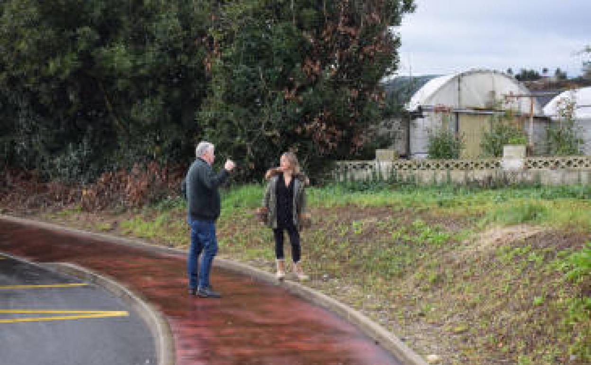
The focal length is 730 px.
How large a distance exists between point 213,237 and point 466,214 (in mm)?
3988

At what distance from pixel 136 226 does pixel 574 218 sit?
1110 cm

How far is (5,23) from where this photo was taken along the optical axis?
2025cm

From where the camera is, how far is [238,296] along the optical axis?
10.3 metres

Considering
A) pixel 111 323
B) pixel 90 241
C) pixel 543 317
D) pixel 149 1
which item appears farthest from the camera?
pixel 149 1

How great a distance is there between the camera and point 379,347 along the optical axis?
7.80 metres

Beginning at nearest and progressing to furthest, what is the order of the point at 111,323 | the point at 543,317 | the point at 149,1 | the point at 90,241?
the point at 543,317
the point at 111,323
the point at 90,241
the point at 149,1

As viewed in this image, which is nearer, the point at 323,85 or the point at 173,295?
the point at 173,295

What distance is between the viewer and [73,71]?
65.7 ft

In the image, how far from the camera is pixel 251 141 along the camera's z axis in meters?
17.5

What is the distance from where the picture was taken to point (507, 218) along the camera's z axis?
1003cm

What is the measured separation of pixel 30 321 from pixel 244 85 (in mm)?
9709

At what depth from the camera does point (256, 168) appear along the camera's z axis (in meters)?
18.2

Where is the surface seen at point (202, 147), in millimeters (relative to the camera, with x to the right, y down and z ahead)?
(-1258, -473, 9898)

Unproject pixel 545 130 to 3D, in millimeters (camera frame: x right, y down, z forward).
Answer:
(6466, -1352, 18828)

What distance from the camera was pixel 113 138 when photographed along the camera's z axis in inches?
891

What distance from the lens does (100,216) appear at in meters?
19.0

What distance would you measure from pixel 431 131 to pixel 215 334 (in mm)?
12512

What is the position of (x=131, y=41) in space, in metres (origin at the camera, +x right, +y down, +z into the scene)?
(-4.60, -3.93, 20.42)

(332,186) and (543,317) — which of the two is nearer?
(543,317)

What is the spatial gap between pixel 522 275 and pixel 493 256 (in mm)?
946

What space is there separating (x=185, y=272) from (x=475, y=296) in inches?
217

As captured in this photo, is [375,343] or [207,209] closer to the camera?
[375,343]
